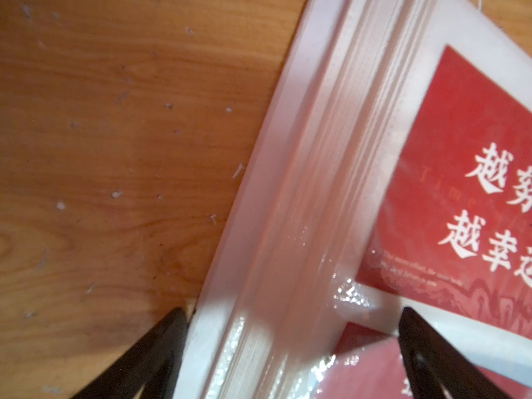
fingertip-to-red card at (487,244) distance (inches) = 4
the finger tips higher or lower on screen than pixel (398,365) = higher
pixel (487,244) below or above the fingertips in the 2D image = above
